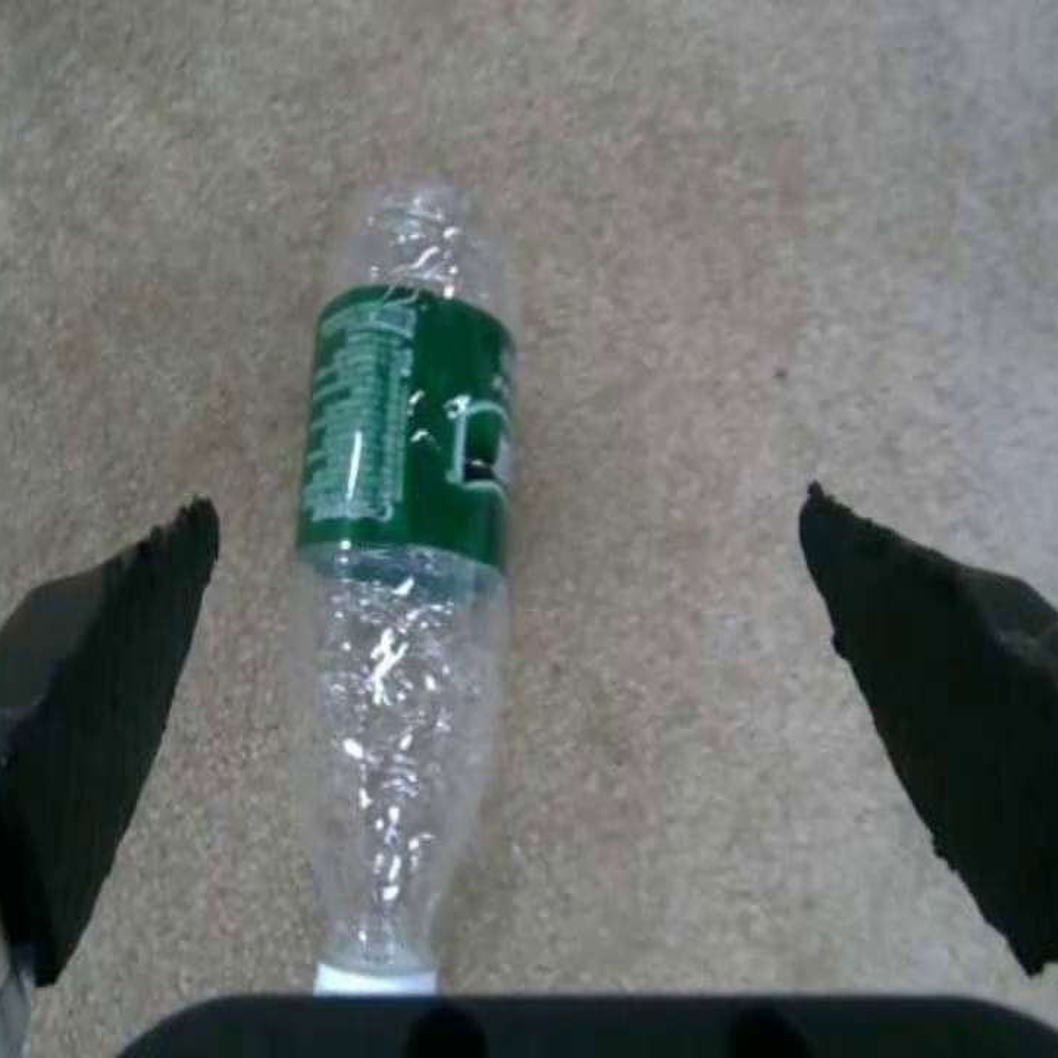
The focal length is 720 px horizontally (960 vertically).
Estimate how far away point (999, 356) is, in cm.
28.7
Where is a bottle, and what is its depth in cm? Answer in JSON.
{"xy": [404, 588], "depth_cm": 18.2}
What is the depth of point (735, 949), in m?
0.219
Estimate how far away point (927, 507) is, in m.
0.266
